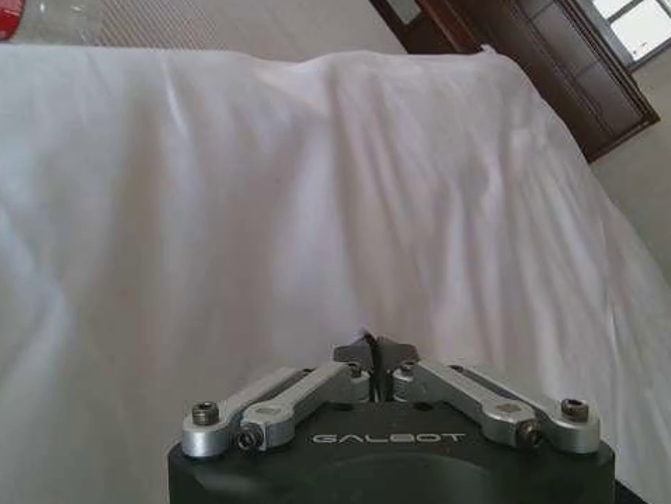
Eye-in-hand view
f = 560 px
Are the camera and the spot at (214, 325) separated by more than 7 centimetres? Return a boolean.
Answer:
True
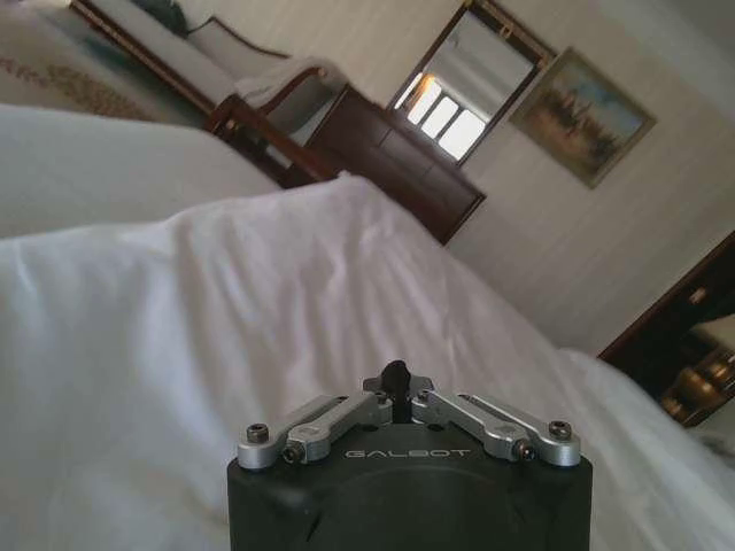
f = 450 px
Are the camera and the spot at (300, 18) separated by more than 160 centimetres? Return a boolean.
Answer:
True
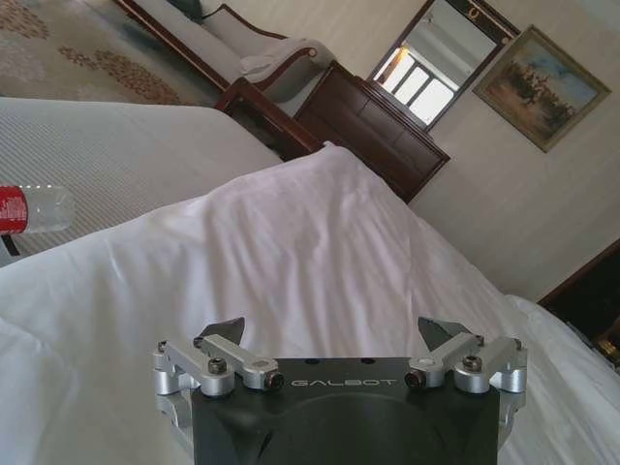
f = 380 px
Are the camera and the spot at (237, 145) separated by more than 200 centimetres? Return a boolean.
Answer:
False
